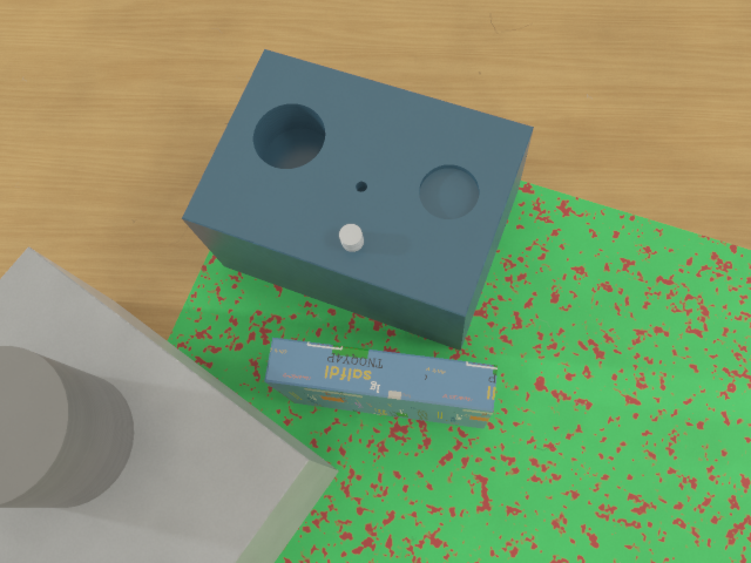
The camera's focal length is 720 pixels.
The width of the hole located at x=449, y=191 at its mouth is 0.024 meters.
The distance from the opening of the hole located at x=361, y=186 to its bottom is 0.005 meters.
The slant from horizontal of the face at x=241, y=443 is 0°.
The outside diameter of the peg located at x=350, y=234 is 0.009 meters.
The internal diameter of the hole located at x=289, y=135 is 0.031 meters.
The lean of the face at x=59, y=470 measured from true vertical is 0°.
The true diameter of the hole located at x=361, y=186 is 0.005 meters.
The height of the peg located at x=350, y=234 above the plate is 0.008 meters.
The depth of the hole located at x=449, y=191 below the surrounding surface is 0.003 meters.
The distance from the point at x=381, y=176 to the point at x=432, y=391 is 0.090 meters.
